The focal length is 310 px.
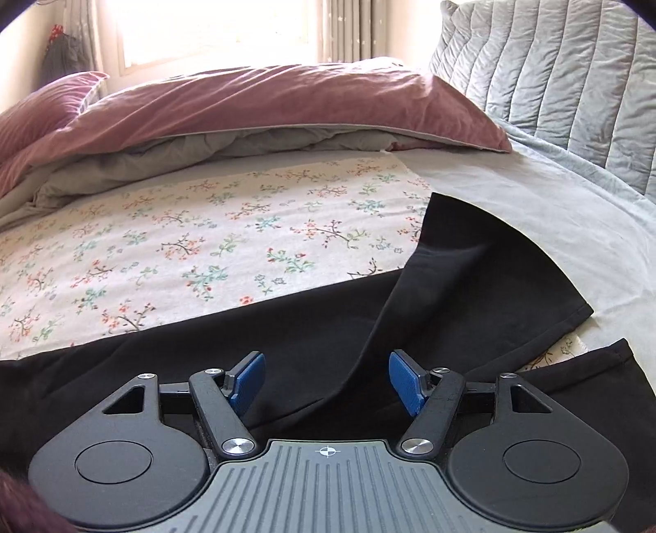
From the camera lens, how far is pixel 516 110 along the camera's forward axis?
75.1 centimetres

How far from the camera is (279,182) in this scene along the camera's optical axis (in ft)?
1.49

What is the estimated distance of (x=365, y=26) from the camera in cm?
162.6

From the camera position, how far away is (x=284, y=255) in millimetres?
291

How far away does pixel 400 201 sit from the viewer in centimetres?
38.5

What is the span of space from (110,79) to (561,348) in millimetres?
2848

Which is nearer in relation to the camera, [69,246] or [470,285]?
[470,285]

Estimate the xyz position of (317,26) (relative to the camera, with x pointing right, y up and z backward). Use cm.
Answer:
(-8.8, 185.9, -162.9)

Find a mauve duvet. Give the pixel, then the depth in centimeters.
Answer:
(254, 111), 50.0 centimeters

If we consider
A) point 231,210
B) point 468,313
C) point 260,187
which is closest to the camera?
point 468,313

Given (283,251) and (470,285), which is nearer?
(470,285)

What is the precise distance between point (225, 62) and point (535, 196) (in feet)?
7.55

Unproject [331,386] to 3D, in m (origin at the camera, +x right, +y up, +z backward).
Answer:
(0.000, -0.053, -0.154)

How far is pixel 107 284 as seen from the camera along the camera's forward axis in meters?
0.25

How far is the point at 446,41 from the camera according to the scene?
40.57 inches

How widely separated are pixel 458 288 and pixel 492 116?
40.24 inches

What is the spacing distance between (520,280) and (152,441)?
245 millimetres

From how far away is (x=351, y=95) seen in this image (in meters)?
0.53
